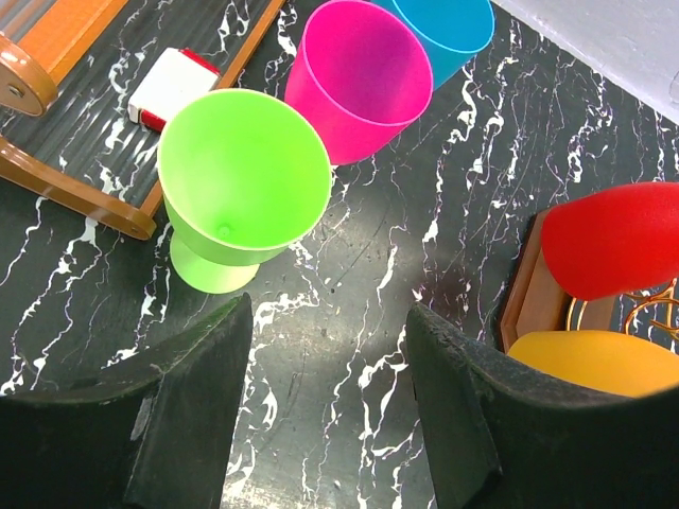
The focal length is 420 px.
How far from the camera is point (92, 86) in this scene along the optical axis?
341 mm

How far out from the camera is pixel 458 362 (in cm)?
8.9

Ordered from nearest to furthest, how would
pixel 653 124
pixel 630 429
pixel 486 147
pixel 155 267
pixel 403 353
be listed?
pixel 630 429, pixel 155 267, pixel 403 353, pixel 486 147, pixel 653 124

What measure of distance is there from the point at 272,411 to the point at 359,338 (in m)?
0.098

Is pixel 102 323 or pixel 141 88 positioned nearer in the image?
pixel 102 323

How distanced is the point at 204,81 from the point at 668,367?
383 millimetres

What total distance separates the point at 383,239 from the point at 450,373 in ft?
1.043

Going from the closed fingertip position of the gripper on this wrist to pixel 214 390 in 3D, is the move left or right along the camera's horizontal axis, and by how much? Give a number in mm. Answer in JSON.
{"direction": "left", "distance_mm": 28}

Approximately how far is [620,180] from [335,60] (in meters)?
0.479

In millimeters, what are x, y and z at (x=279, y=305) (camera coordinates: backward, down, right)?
(-356, 42, -45)

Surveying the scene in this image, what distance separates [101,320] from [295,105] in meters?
0.212

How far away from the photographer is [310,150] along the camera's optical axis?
219 millimetres

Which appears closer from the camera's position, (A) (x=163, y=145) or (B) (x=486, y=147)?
(A) (x=163, y=145)

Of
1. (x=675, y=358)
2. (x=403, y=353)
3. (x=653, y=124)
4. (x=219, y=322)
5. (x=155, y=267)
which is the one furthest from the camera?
(x=653, y=124)

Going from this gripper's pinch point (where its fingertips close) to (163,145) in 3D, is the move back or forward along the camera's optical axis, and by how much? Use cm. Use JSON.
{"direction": "forward", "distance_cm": 3.8}

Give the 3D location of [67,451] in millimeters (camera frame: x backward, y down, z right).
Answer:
(-52, 25, -33)

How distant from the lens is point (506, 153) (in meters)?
0.492

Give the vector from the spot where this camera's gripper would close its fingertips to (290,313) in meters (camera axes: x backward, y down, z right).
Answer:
(-0.209, 0.029, -0.034)

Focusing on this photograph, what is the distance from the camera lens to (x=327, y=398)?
0.353m

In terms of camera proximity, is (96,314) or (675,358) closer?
(675,358)

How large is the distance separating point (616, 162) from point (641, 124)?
0.101 m

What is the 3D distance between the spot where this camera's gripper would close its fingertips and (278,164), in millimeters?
121

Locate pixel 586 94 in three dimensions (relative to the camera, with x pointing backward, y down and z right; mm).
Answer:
(-575, -227, 356)

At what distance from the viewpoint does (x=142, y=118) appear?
0.337 meters

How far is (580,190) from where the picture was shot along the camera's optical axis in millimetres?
525

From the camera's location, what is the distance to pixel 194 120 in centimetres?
20.5

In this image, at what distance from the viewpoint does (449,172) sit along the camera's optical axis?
45.5 cm
